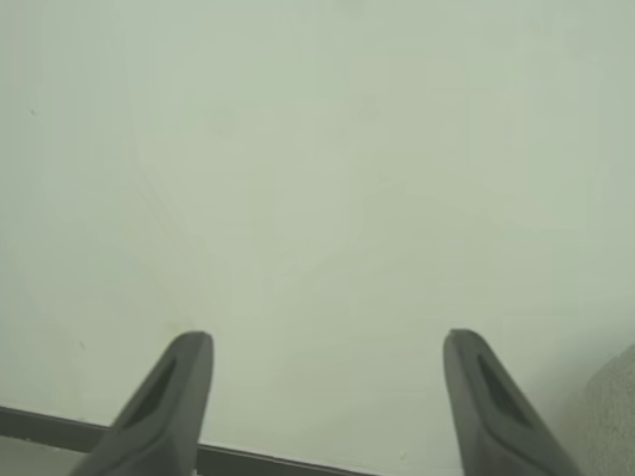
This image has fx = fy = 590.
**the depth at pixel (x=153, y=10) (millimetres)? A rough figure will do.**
474 mm

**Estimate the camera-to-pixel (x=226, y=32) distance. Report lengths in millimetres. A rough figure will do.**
464 mm

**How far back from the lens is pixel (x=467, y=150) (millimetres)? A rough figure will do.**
442 mm

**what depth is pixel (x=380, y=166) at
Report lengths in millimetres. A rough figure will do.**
468 mm

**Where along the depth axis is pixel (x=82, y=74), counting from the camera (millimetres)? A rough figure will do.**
513 mm

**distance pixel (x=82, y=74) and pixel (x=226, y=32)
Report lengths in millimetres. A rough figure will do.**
133 mm

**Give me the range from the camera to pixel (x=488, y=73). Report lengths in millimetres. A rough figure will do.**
417 mm

